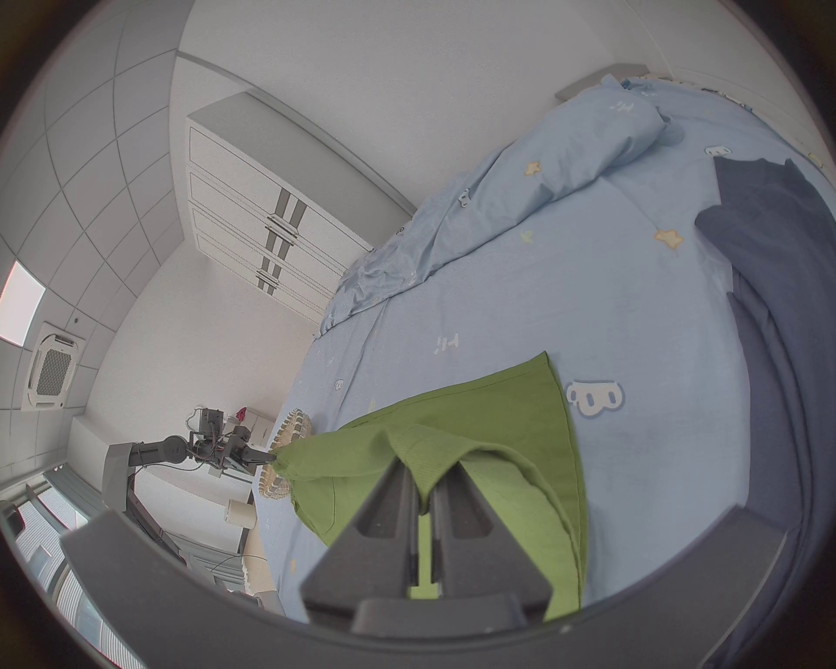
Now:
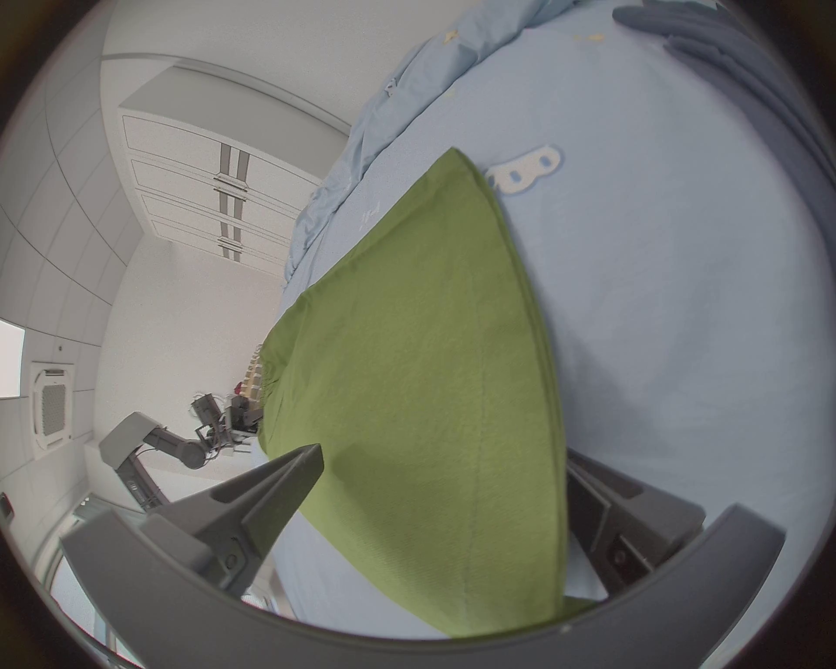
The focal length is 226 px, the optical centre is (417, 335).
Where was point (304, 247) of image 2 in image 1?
[349, 313]
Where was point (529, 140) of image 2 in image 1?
[604, 368]
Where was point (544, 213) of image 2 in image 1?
[602, 442]
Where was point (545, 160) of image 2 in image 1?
[612, 396]
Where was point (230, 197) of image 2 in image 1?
[279, 238]
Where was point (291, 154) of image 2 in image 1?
[346, 216]
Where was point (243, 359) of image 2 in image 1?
[253, 387]
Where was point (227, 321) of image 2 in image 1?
[247, 347]
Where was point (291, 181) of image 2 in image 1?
[342, 240]
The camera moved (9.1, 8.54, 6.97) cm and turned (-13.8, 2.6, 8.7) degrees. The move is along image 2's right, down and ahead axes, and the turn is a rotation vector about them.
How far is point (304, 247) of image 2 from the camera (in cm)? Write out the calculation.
Same point in image 1: (349, 313)
Lens distortion: too large to triangulate
Depth ≈ 77.7 cm
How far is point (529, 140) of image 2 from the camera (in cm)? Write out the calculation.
Same point in image 1: (604, 368)
Lens distortion: too large to triangulate
Depth ≈ 10.5 cm
